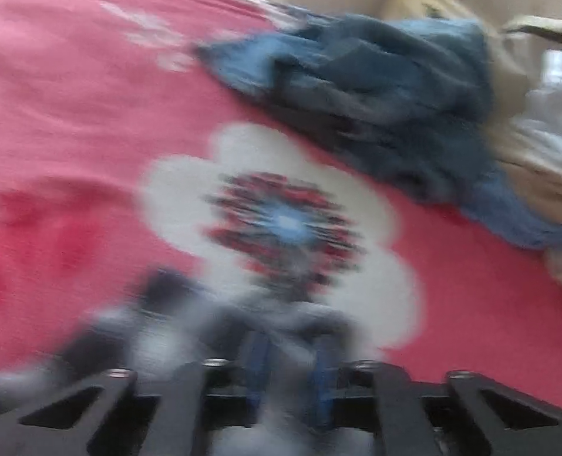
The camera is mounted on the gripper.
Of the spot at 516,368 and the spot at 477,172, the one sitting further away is the spot at 477,172.
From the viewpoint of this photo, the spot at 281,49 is 454 mm away.
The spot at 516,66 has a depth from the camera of 506 mm.
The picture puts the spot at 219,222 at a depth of 327 mm.
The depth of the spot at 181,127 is 385 mm.
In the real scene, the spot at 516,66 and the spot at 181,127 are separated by 443 mm, point to point.
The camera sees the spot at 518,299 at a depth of 417 mm.
